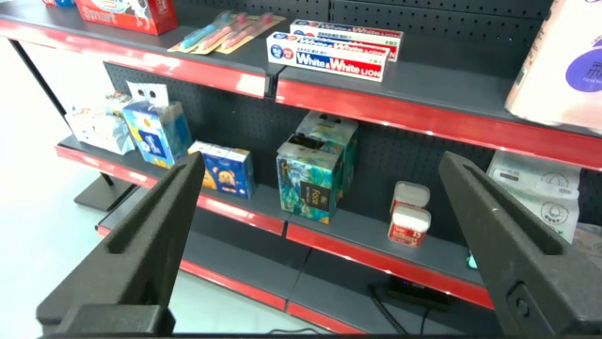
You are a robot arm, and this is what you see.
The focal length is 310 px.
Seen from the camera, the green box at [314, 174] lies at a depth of 0.666 m.
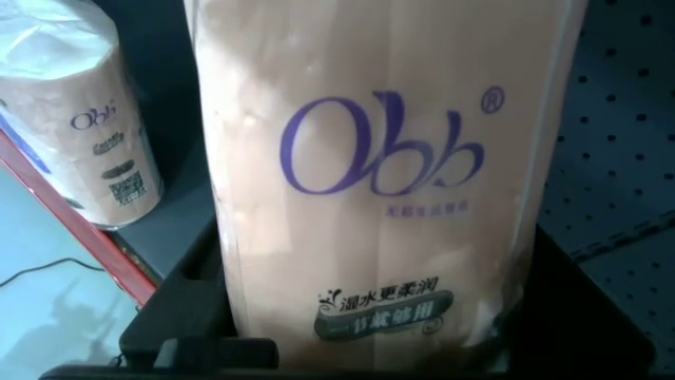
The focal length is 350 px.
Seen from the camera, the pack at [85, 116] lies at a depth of 0.221 m.
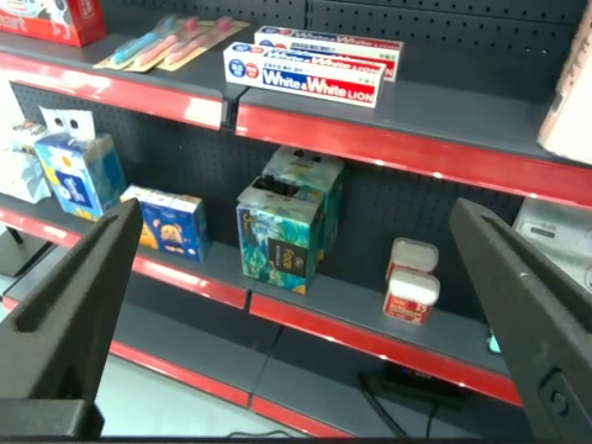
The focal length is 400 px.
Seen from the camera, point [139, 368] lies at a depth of 1.042 m.
